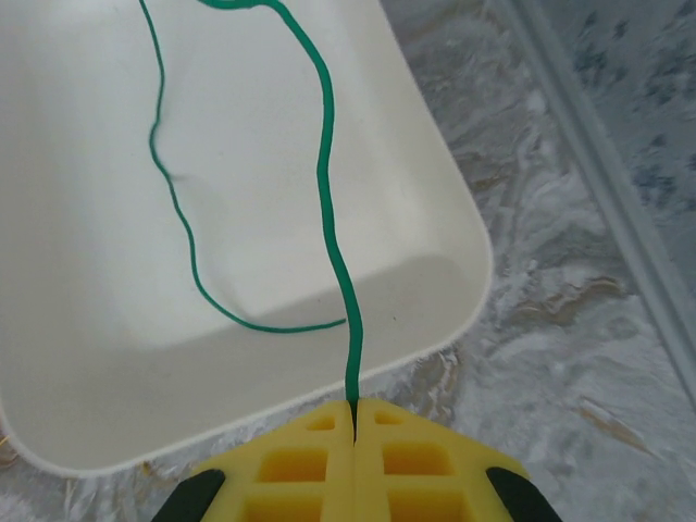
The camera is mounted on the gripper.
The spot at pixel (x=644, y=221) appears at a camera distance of 30 cm.
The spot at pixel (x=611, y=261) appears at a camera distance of 29 cm.
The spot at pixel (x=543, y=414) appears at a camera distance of 27 cm.
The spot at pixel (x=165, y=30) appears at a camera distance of 33 cm.
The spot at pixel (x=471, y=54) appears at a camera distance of 33 cm.
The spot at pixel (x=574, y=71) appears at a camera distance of 36 cm.
